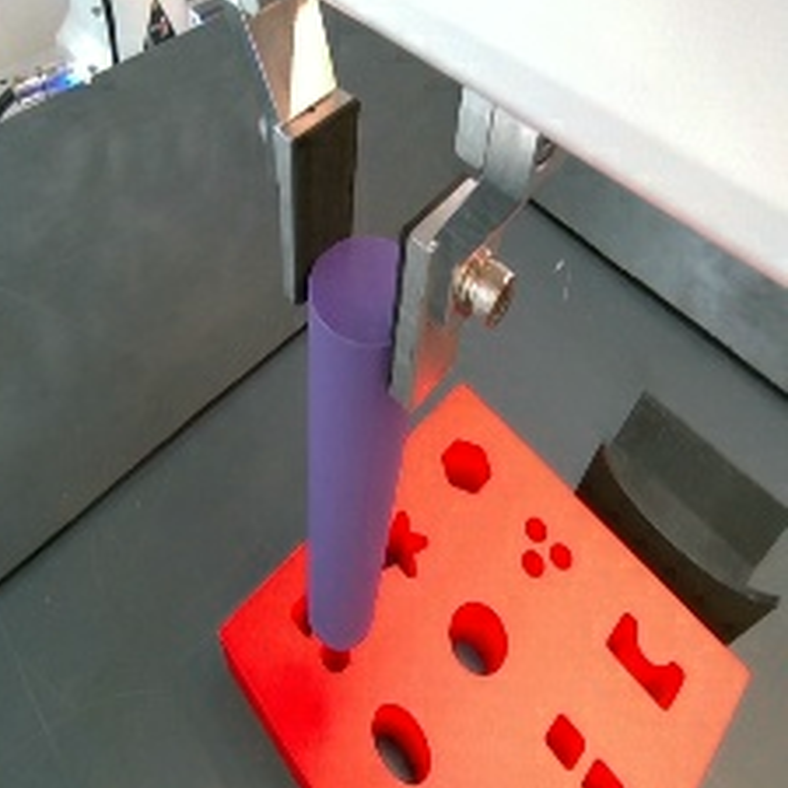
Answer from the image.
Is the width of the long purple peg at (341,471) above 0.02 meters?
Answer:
yes
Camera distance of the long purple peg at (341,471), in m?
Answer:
0.180 meters.
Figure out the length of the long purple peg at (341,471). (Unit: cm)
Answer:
My estimate is 15.9 centimeters.
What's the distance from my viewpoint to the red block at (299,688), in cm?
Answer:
Estimated at 31.4 centimeters.
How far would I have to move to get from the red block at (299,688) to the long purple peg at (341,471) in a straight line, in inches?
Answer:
~6.7 inches
